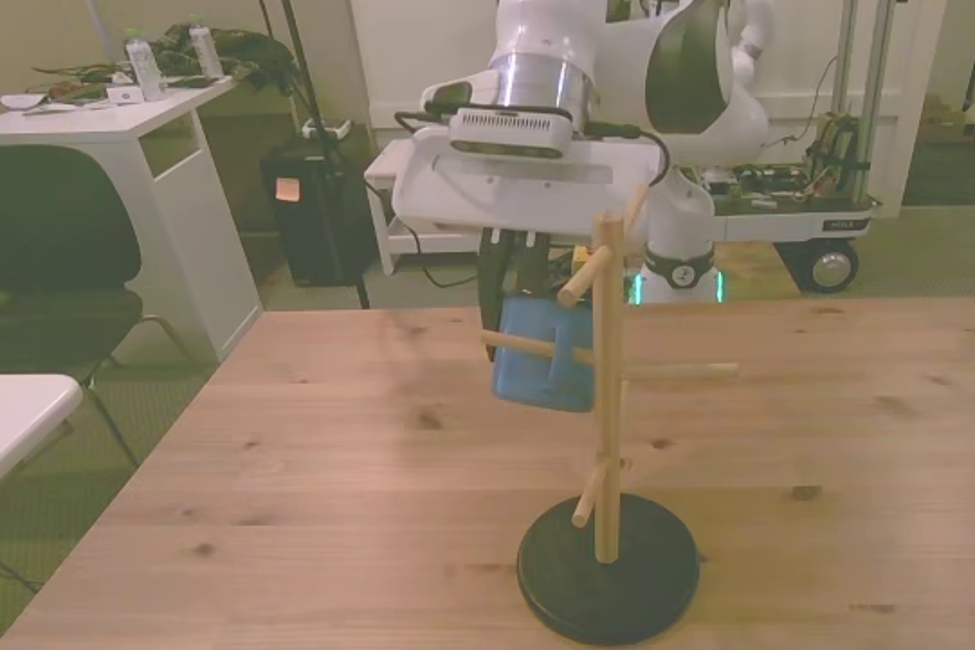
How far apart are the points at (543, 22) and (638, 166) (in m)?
0.132
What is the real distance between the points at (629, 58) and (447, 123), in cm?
16.4
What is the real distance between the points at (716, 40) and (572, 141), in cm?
15.4
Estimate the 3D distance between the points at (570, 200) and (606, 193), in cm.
2.7
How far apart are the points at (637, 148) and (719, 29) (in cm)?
14.7
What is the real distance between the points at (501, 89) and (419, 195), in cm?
10.2
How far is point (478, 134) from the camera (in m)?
0.546
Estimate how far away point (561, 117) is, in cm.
53.0
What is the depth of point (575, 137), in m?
0.541
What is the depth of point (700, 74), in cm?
57.5
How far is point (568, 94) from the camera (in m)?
0.533
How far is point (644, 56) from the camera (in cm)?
58.5
